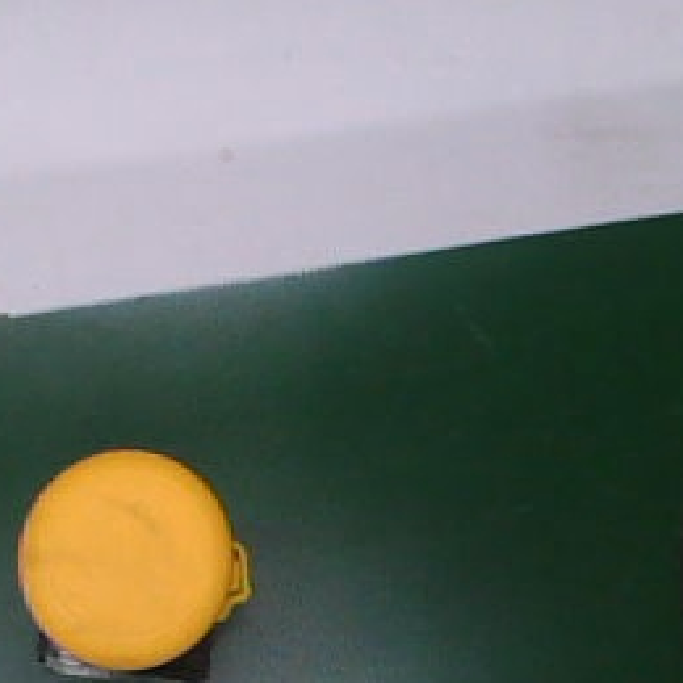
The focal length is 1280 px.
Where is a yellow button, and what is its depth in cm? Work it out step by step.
Pixel: (132, 560)
Edges: (29, 608), (224, 511)
Size in pixels = √((224 − 29)² + (608 − 511)²) = 218 px
Real size ≈ 4.0 cm
Depth = focal length × real size ÷ size in pixels = 1280 × 4.0 ÷ 218 = 23.5 cm
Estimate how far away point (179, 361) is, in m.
0.318
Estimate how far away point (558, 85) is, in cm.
43.5
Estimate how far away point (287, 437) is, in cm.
31.2
